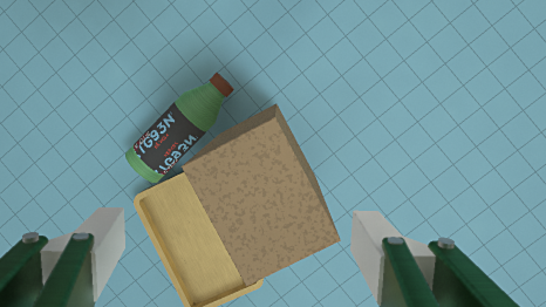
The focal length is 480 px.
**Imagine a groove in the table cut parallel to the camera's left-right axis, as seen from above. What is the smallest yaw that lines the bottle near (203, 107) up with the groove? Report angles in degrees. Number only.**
45

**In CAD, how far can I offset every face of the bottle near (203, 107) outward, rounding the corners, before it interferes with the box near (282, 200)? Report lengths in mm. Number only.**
13

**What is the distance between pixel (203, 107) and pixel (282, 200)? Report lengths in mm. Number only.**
226

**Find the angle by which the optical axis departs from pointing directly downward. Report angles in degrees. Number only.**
8

